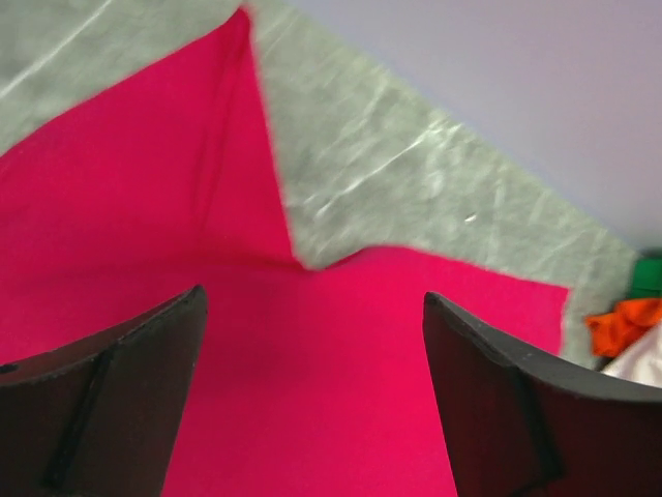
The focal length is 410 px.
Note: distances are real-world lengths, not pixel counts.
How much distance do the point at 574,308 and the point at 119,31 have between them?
0.617 m

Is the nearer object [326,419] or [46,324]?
[46,324]

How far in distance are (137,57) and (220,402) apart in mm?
265

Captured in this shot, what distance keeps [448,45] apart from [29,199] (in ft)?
1.097

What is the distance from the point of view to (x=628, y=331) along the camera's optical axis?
1.890 ft

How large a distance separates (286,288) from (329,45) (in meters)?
0.219

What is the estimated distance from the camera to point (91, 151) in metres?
0.270

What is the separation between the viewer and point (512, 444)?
76 mm

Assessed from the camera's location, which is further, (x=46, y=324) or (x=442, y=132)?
(x=442, y=132)

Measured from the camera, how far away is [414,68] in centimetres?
38.3

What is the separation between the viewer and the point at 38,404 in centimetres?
6.5

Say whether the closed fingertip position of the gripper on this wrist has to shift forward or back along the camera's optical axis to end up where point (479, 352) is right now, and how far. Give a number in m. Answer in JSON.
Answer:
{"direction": "back", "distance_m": 0.057}

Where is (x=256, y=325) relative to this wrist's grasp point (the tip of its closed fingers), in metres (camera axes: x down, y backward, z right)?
(0.044, -0.184, -0.055)

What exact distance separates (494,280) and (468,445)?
0.411 m

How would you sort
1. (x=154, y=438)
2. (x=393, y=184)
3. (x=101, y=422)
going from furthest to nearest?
(x=393, y=184)
(x=154, y=438)
(x=101, y=422)

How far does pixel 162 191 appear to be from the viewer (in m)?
0.292

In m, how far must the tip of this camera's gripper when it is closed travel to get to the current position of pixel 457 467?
0.070

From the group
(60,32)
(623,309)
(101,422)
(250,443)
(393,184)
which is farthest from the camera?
(623,309)

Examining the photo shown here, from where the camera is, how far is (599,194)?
51.0 cm

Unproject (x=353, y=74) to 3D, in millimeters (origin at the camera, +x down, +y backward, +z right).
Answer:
(-163, -372, 22)

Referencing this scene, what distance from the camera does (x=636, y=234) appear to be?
59.7cm

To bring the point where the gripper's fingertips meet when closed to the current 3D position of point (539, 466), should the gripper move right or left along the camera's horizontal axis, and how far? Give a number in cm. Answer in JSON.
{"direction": "right", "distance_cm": 4.1}

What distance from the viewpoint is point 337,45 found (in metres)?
0.363

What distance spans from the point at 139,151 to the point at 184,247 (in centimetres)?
7.5

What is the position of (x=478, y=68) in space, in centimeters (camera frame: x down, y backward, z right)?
(-16.1, -35.6, 13.2)

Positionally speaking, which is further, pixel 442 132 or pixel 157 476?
pixel 442 132

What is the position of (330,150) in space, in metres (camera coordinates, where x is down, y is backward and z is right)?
(-0.090, -0.364, 0.001)
